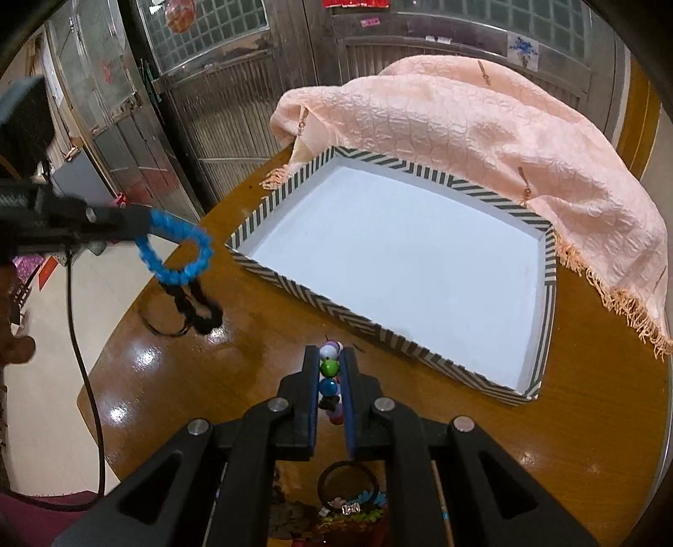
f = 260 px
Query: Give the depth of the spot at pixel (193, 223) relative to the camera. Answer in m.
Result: 1.511m.
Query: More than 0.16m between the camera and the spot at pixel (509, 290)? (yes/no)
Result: Yes.
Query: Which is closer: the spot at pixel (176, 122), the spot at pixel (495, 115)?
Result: The spot at pixel (495, 115).
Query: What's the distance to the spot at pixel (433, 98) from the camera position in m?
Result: 0.280m.
